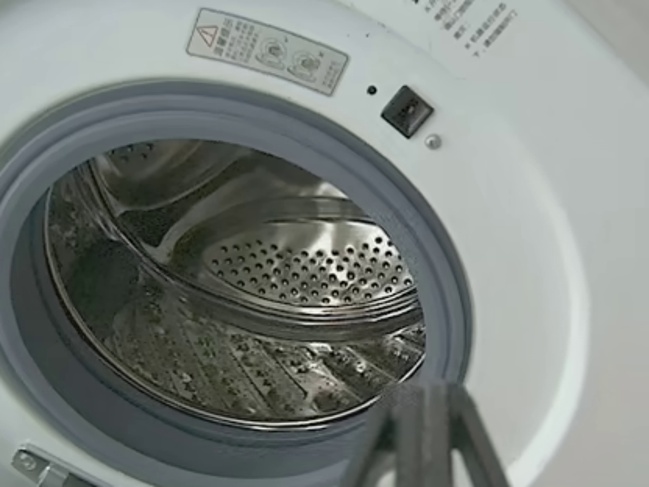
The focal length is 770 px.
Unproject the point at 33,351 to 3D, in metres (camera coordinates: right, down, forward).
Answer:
(-0.211, 0.080, 0.580)

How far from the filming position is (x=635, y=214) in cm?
43.4

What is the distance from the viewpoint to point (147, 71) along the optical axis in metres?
0.459

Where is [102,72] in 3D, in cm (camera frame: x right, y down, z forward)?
(-12.3, -9.3, 46.3)

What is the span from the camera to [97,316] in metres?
0.655

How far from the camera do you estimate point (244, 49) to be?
1.461ft

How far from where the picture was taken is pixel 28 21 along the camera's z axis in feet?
1.481

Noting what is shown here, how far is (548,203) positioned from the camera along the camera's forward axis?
44.9 cm

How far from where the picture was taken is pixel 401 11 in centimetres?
40.1

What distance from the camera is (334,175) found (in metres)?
0.469

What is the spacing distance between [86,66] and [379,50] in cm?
16.4

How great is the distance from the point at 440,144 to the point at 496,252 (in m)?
0.079

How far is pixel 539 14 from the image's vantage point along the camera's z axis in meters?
0.392

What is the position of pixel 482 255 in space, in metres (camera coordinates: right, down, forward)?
(0.098, 0.007, 0.483)

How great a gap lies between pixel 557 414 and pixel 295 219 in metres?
0.472
